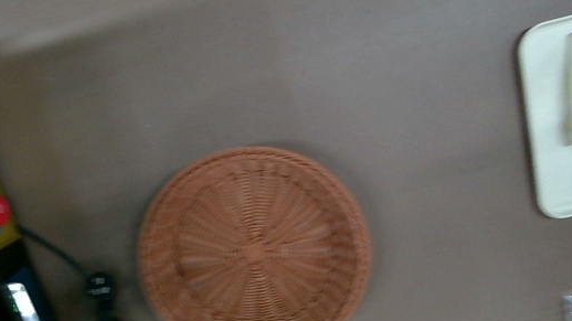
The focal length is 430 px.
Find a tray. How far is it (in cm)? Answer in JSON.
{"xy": [565, 188], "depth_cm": 58.8}
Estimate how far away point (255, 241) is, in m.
0.578
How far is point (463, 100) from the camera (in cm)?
56.9
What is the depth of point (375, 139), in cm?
57.5
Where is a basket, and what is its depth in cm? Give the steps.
Position in the image: (255, 254)
Opposite edges: (138, 254), (371, 254)
Apparent size = 371 − 138 = 233 px
Real size ≈ 29.6 cm
Depth = focal length × real size / apparent size = 430 × 29.6 / 233 = 54.6 cm
